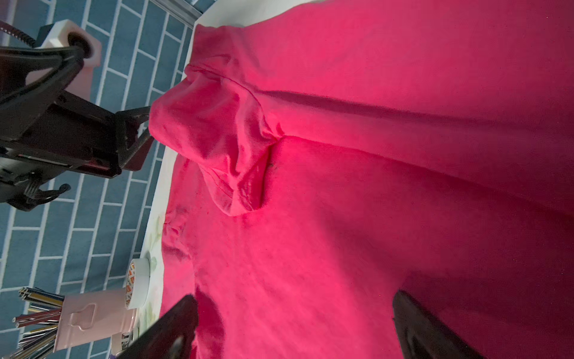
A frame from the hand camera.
[request] Is the cloth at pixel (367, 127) leftward or rightward of the gripper?
[reply] right
[request] How far must I push the gripper forward so the fingertips line up with the cloth? Answer in centimetres. Round it. Number only.
[reply] 5
